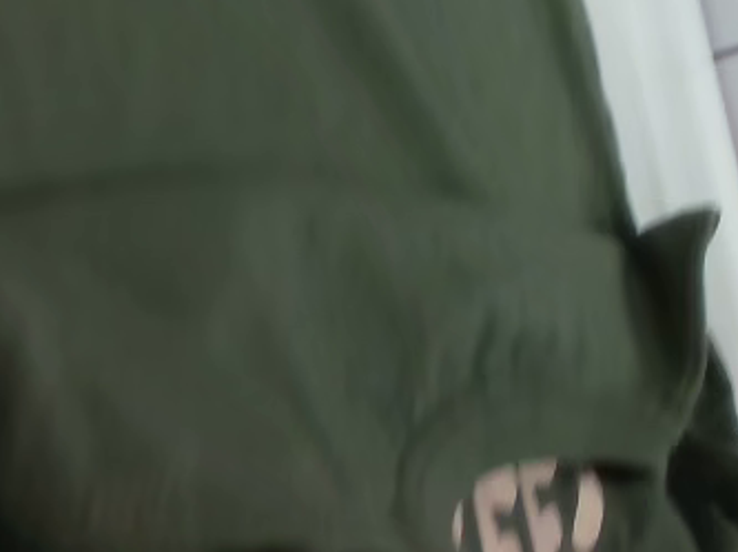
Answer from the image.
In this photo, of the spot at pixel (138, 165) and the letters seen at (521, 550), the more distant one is the letters seen at (521, 550).
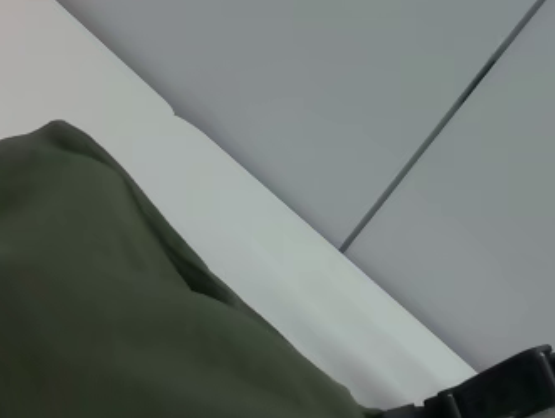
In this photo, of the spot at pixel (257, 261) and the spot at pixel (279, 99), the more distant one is the spot at pixel (279, 99).
